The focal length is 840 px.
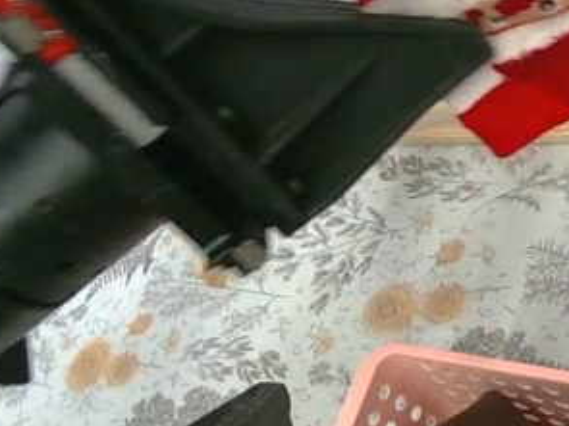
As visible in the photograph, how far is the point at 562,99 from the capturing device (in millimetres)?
259

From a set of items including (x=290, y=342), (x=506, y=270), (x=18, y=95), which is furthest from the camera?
(x=290, y=342)

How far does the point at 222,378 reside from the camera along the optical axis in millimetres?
612

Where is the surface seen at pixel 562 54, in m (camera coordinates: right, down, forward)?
(0.085, -0.049, 0.251)

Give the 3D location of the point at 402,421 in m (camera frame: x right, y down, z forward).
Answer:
(0.062, 0.112, 0.440)

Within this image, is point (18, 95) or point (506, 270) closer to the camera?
point (18, 95)

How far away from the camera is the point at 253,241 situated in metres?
0.25

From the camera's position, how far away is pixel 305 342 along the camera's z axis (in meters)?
0.58

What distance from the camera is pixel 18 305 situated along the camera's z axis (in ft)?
0.89

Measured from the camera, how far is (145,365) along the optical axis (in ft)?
2.20

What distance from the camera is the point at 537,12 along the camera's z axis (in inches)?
9.61

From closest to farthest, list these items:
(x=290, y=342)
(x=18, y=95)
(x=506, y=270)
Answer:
1. (x=18, y=95)
2. (x=506, y=270)
3. (x=290, y=342)

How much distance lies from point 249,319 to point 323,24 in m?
0.41

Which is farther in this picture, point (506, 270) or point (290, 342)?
point (290, 342)

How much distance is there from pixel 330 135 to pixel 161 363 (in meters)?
0.43

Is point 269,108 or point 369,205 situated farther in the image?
point 369,205

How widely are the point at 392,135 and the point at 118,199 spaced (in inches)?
3.20

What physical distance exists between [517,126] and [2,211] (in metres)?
0.15

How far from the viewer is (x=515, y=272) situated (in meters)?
0.51

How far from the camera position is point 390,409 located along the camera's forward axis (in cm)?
43.4

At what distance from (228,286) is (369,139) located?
0.41m

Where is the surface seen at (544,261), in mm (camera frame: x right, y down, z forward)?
(160, 29, 499)

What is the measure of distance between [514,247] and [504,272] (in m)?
0.02
